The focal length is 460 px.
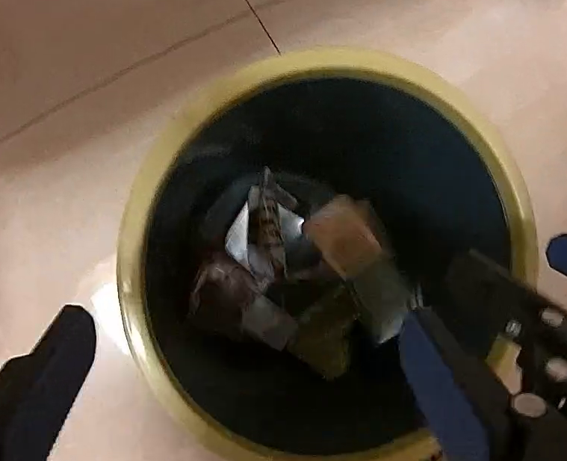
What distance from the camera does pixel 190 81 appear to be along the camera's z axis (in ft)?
1.571

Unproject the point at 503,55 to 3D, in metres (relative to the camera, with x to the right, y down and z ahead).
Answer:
(0.312, -0.235, 0.557)

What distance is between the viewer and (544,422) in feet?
0.246

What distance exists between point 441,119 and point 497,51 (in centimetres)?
41.0

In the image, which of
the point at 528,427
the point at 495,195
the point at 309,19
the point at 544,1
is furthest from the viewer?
the point at 544,1

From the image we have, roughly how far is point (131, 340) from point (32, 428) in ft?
0.503

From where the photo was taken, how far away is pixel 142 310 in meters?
0.232

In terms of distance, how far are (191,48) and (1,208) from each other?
0.281 metres

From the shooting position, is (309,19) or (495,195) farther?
(309,19)

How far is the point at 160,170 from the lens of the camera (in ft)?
0.779

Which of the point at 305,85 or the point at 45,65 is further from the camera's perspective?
the point at 45,65

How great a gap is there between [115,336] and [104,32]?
340 millimetres

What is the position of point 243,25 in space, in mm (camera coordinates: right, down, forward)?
(-45, -235, 490)

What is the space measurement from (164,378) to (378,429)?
0.144 metres

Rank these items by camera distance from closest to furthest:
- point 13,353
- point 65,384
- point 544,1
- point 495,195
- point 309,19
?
point 65,384 < point 495,195 < point 13,353 < point 309,19 < point 544,1

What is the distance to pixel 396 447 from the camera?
0.243 metres

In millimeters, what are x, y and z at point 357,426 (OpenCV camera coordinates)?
(51, 134, 291)

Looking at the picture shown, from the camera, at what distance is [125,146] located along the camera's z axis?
18.33 inches

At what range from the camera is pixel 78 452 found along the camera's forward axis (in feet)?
1.476

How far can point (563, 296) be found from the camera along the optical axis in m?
0.560

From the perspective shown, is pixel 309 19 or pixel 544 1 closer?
pixel 309 19

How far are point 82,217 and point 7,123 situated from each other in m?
0.142

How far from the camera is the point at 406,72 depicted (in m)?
0.239
